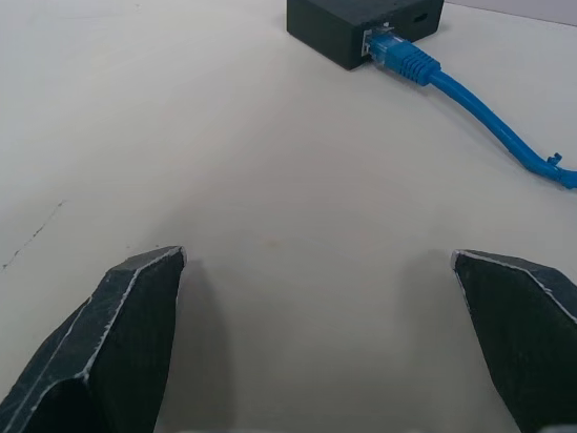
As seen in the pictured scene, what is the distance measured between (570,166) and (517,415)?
0.292ft

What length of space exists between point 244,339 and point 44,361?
4.4cm

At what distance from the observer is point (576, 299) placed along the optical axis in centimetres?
6.7

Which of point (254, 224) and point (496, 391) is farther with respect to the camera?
point (254, 224)

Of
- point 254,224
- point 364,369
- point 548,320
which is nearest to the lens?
point 548,320

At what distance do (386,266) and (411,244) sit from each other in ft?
0.03

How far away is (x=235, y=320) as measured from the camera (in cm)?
9.7

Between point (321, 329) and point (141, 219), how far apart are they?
0.06 metres

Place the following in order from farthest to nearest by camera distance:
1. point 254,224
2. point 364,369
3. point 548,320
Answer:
point 254,224, point 364,369, point 548,320

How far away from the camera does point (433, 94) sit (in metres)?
0.16

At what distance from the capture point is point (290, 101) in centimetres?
15.7

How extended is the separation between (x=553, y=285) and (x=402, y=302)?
36 millimetres

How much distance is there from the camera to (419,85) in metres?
0.16

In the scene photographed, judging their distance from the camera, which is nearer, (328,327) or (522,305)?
(522,305)

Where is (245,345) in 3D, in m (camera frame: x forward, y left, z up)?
(0.093, 0.010, -0.029)

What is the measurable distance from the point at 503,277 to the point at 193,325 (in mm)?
67

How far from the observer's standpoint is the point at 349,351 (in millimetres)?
92

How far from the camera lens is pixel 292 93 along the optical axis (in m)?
0.16

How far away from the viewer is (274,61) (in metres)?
0.18

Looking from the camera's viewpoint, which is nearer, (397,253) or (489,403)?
(489,403)

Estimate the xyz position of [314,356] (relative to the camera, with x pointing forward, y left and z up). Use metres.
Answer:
(0.091, -0.006, -0.031)

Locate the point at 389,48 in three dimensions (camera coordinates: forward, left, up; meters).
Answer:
(0.160, -0.039, 0.065)

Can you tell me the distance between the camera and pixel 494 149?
13.5 cm
